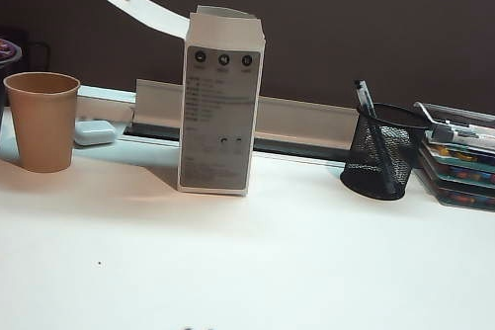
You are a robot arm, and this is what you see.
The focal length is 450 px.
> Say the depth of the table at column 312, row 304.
36.2 cm
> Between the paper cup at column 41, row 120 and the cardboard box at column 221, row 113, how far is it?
18.2 cm
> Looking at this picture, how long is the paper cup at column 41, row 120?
11.0 cm
